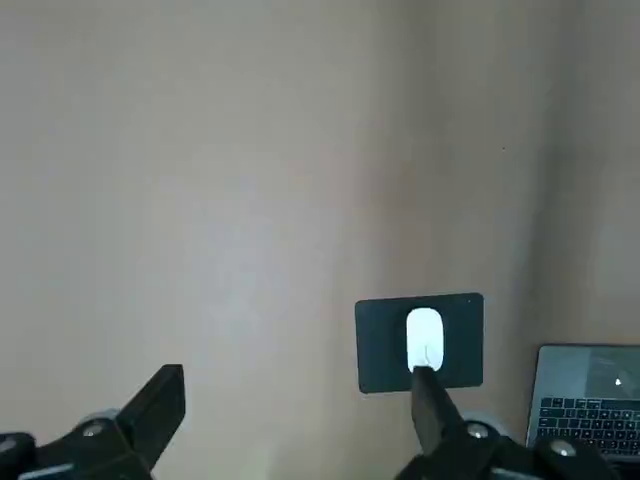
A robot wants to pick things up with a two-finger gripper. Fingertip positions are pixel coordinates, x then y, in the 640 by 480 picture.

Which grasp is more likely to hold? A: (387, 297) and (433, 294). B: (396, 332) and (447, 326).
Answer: B

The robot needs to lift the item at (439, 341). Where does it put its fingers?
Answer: [[398, 335], [446, 333]]

